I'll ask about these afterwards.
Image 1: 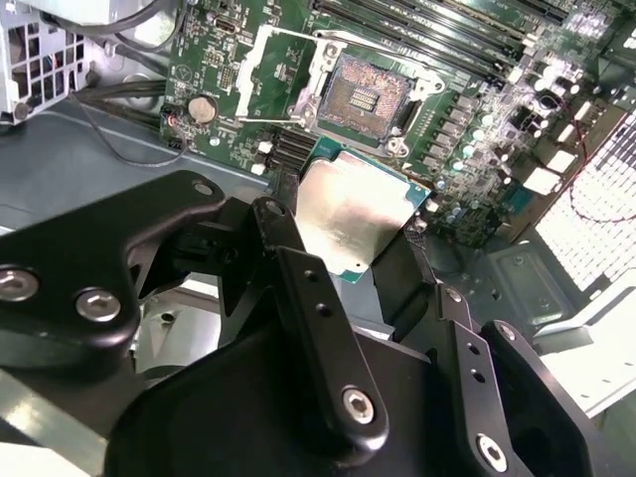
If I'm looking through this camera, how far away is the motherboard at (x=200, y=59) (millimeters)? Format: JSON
{"result_mm": 283}

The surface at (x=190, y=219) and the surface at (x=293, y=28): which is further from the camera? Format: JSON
{"result": "surface at (x=293, y=28)"}

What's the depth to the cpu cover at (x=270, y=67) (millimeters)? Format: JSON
{"result_mm": 285}

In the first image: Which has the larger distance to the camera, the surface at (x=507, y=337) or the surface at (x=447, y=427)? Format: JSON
{"result": "surface at (x=507, y=337)"}

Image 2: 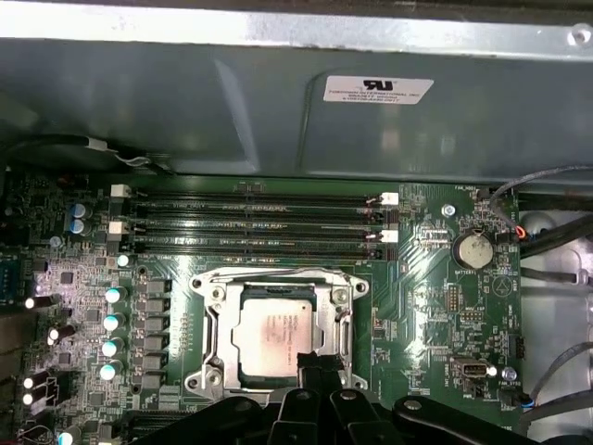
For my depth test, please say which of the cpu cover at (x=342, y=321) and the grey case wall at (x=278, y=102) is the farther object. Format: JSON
{"result": "cpu cover"}

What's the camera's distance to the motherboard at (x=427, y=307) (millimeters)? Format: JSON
{"result_mm": 213}

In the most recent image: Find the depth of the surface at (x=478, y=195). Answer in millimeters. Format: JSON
{"result_mm": 219}

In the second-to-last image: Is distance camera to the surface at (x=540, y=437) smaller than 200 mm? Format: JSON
{"result": true}

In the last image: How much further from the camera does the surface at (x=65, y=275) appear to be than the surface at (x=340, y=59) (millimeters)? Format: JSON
{"result_mm": 115}

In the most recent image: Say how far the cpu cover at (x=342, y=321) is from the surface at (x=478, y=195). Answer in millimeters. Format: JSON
{"result_mm": 111}

